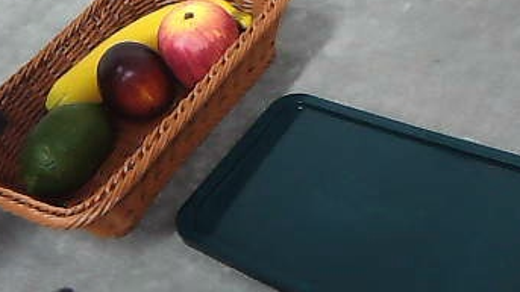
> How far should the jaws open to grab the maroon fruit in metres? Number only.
0.059
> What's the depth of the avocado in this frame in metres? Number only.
0.519
